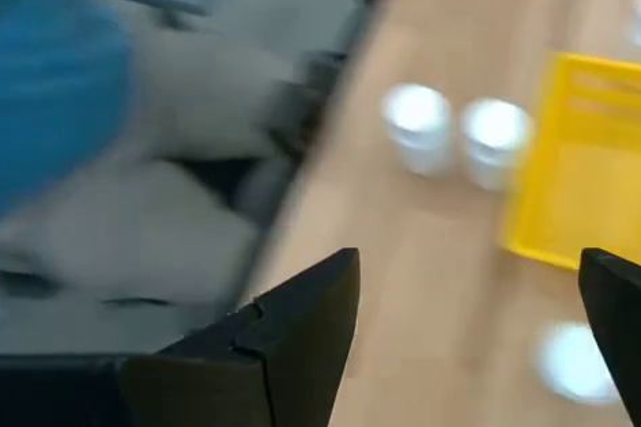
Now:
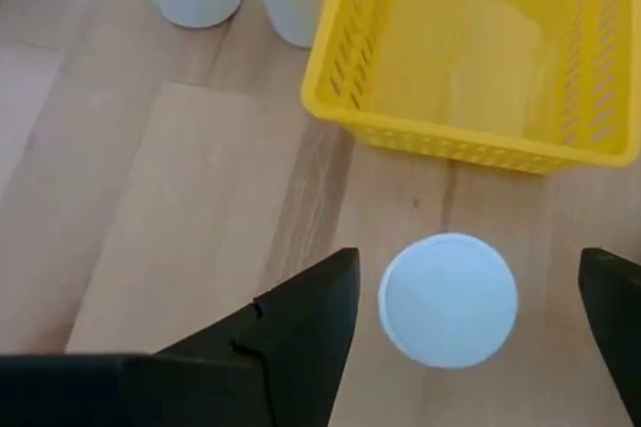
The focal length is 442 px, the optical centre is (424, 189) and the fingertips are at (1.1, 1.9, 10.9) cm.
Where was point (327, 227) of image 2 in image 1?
[494, 308]
